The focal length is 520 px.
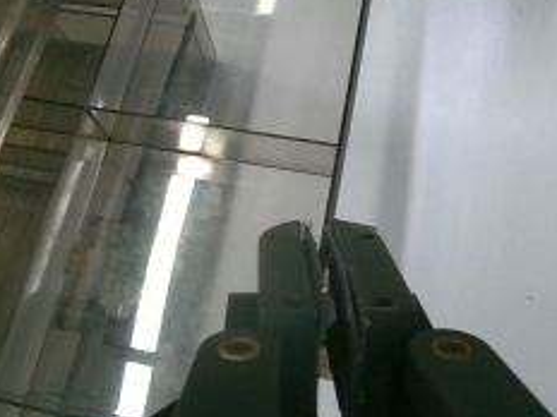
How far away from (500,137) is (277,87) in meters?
0.096

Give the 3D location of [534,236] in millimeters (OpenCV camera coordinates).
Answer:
(98, 11, 201)

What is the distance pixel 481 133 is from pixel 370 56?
5.9 cm

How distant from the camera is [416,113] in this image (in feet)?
0.732

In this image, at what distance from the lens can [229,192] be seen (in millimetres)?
220

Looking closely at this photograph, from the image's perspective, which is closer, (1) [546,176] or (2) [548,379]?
(2) [548,379]

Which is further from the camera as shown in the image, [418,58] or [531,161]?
[418,58]

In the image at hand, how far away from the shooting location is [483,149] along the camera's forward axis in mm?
215

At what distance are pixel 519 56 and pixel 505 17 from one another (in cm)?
2.1

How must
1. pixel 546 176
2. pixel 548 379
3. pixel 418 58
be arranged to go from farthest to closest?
pixel 418 58
pixel 546 176
pixel 548 379

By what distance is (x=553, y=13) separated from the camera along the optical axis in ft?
0.778

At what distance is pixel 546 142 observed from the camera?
0.215 m

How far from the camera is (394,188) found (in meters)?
0.212

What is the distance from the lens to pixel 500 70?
228 mm

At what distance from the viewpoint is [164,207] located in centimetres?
22.0

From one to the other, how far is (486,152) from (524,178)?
18 mm

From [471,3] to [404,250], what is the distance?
123 mm

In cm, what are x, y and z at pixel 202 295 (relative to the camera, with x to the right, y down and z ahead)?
(-2.9, 3.4, 19.9)

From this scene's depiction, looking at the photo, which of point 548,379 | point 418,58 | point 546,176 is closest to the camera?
point 548,379

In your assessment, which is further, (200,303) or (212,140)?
(212,140)

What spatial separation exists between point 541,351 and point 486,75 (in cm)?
11.6

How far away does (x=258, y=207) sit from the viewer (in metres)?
0.217

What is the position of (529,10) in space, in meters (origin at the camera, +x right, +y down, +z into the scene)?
(0.112, -0.088, 0.238)
